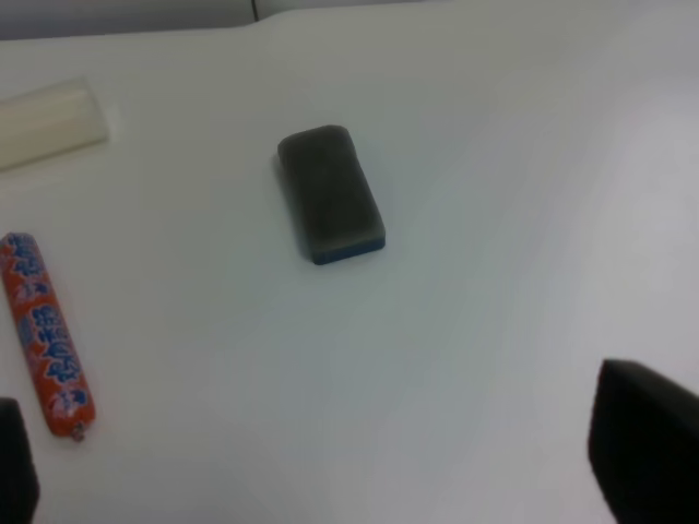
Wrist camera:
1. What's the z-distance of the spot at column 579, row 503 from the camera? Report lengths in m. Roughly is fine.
0.35 m
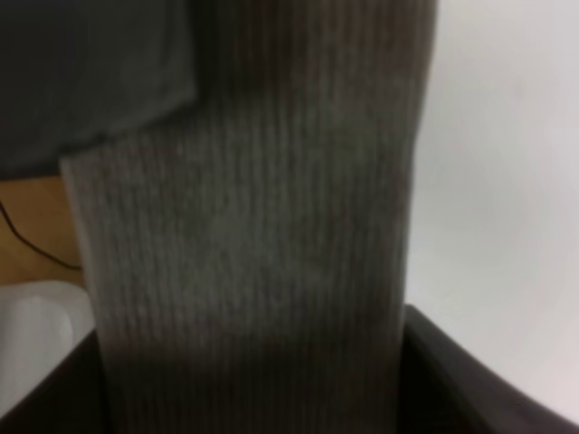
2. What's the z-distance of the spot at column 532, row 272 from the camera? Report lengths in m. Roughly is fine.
0.36 m
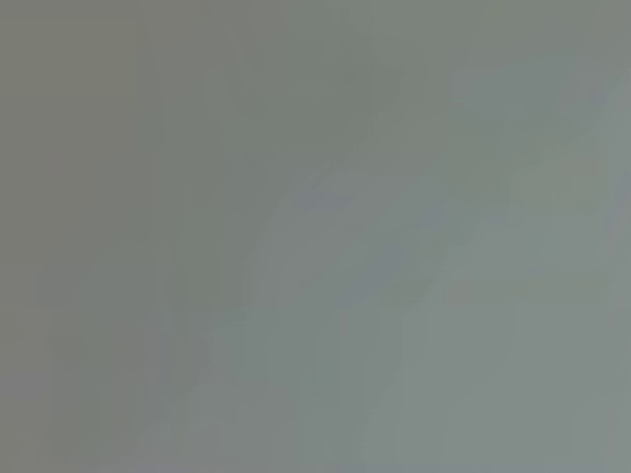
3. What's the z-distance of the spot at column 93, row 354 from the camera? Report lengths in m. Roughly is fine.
0.45 m
